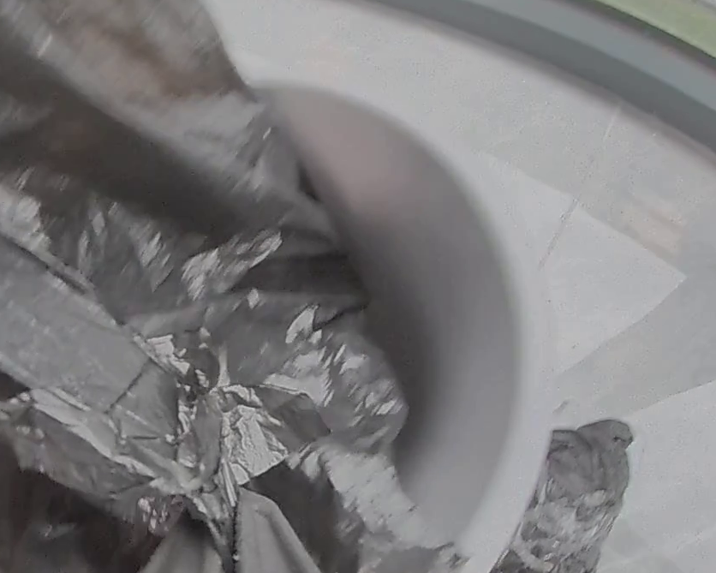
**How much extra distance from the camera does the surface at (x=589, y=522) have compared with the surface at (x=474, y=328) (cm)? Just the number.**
8.9

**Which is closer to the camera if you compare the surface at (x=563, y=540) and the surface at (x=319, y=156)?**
surface at (x=319, y=156)

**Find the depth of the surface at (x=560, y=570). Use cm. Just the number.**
23.6

